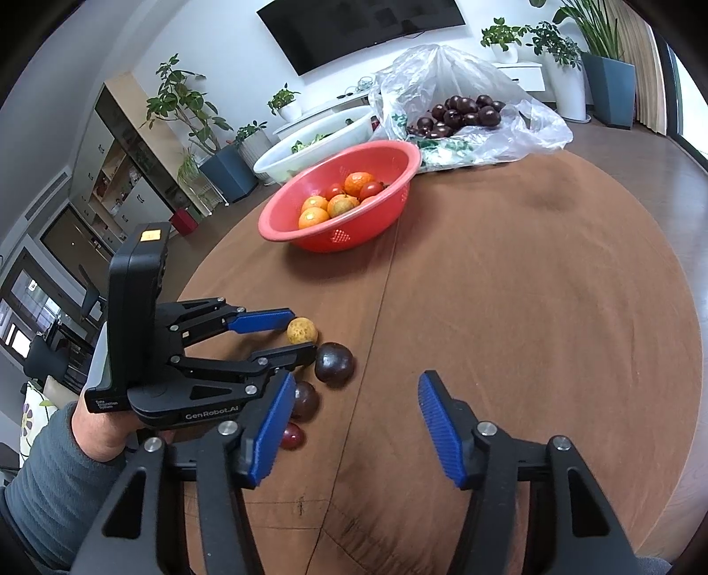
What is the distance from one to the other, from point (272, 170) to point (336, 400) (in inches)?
13.52

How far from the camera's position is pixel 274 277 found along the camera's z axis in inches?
12.22

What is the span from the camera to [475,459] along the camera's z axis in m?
0.065

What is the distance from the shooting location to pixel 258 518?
0.142 meters

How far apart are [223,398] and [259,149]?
7.710 ft

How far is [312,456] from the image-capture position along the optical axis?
162 mm

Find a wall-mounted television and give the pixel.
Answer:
(361, 26)

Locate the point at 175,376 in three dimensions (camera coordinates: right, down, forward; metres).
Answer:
(-0.109, 0.042, 0.135)

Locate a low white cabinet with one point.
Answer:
(522, 73)

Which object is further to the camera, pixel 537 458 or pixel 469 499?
pixel 469 499

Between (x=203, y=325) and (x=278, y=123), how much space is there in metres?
2.382

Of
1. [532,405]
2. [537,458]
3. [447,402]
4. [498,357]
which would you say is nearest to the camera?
[537,458]

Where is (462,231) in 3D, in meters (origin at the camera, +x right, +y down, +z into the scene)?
(0.099, -0.069, 0.230)

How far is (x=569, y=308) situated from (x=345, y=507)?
7.71 inches

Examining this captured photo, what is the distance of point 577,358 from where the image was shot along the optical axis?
12.4 centimetres

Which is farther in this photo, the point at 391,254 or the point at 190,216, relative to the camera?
the point at 190,216

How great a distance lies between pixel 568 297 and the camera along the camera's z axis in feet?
0.490

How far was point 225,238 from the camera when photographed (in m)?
0.485

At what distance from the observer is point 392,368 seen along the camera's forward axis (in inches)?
7.13
